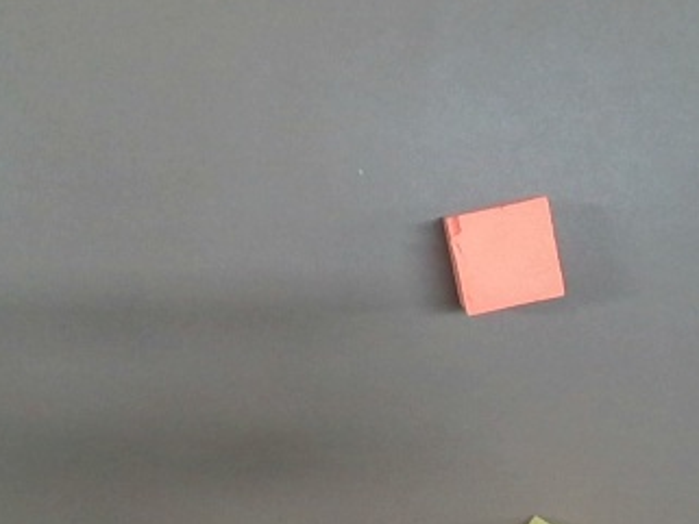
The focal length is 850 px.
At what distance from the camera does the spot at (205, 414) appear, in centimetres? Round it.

57

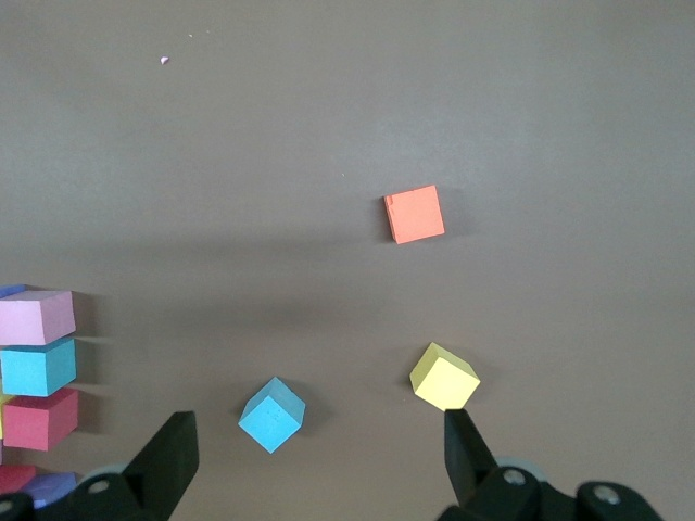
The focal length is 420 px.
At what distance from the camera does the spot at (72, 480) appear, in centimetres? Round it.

62

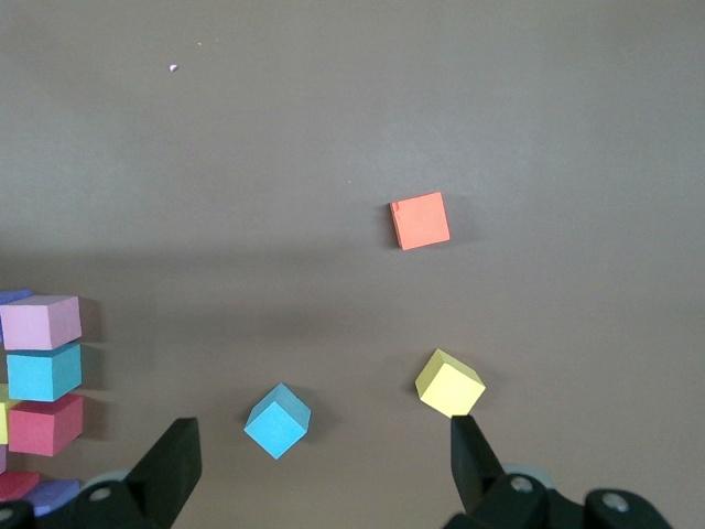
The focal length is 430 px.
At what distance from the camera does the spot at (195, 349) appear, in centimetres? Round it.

61

